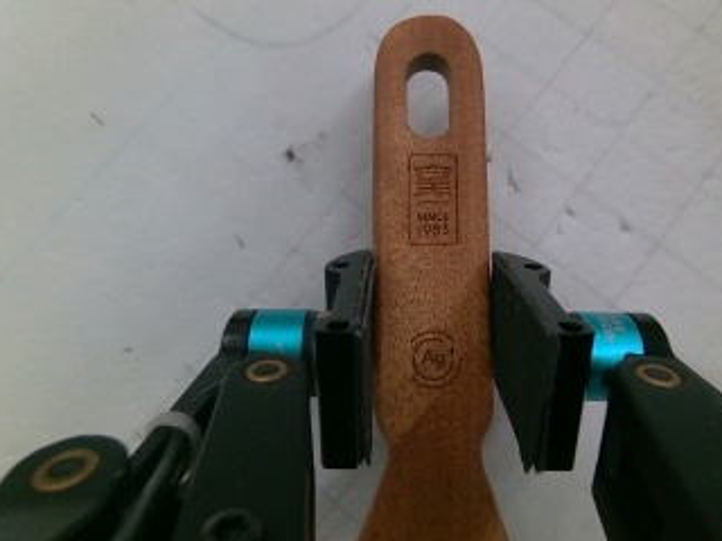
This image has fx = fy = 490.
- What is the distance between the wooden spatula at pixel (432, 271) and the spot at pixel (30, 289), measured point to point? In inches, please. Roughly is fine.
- 4 in
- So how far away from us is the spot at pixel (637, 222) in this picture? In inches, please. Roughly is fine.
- 5 in
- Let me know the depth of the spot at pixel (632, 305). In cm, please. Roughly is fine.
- 12 cm
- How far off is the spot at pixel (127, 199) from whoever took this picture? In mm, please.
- 136 mm
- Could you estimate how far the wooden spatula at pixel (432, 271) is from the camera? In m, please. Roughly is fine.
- 0.09 m
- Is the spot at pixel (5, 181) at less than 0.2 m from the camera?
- Yes
